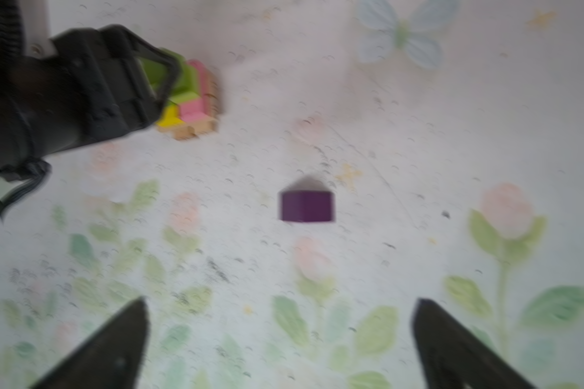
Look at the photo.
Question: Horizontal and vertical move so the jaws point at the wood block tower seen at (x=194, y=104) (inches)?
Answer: Shift 4 inches left and 0 inches up.

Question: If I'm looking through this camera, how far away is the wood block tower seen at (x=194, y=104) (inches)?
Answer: That's 12 inches.

